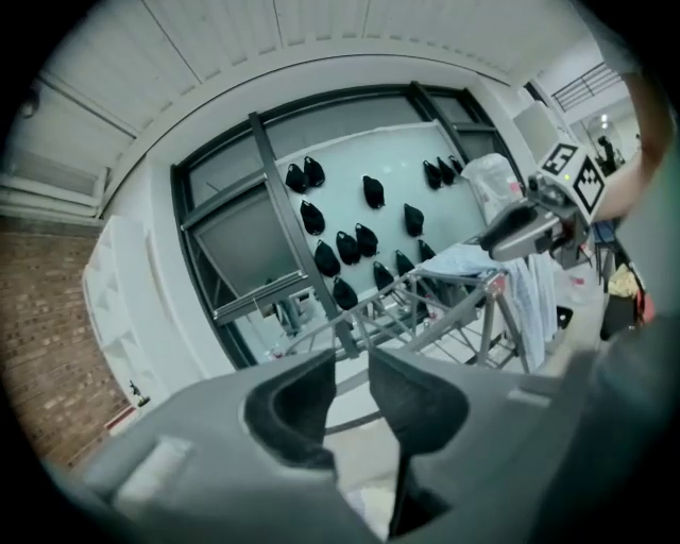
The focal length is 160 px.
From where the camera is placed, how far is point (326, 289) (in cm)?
103.5

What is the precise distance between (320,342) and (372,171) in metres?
1.45

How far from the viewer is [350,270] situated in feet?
3.80

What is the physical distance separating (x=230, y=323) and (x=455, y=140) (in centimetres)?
264.7

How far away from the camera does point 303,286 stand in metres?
1.06

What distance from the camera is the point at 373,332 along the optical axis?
121.5 cm

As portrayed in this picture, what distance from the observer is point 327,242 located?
113.9 centimetres

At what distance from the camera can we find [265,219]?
1.15m

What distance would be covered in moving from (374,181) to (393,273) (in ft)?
2.27

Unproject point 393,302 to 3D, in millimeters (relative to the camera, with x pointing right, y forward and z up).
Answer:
(389, 1302, -283)

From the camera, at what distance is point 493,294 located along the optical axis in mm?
315

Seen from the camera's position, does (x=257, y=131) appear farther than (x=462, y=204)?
No

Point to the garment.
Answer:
(532,292)

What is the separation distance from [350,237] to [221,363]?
4.362 ft

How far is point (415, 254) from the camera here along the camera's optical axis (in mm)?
1197

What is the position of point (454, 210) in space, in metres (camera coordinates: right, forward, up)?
(0.940, 1.219, 0.506)

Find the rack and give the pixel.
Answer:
(425, 303)

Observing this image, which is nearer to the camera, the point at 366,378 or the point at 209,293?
the point at 366,378
